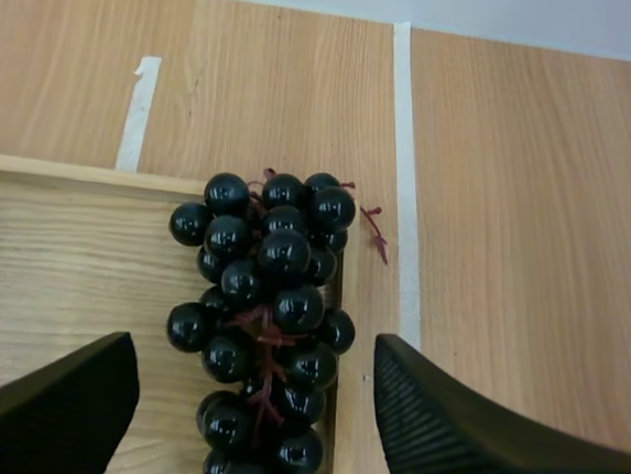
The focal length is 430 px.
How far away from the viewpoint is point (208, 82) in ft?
0.869

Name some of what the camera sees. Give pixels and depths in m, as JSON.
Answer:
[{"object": "grapes", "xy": [269, 299], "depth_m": 0.178}]

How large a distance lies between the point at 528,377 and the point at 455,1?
23.9 centimetres

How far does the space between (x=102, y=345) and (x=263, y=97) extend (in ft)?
0.665

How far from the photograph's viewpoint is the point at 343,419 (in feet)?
0.632

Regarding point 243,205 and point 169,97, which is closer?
point 243,205

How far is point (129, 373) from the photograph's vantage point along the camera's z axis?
4.41 inches

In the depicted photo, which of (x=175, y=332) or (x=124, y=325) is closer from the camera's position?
(x=175, y=332)

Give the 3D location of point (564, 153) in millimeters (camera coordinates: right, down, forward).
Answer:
(164, -55, 285)

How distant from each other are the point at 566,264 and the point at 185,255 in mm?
221

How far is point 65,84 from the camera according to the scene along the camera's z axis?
25.0 cm

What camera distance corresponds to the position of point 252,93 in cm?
26.7

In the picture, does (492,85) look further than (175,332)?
Yes

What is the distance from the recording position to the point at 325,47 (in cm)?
28.6

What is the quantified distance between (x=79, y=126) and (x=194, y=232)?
0.116 m

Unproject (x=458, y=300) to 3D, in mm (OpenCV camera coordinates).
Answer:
(80, 35, 242)

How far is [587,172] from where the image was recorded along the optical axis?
0.927ft

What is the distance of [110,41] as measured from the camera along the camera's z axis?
265 mm
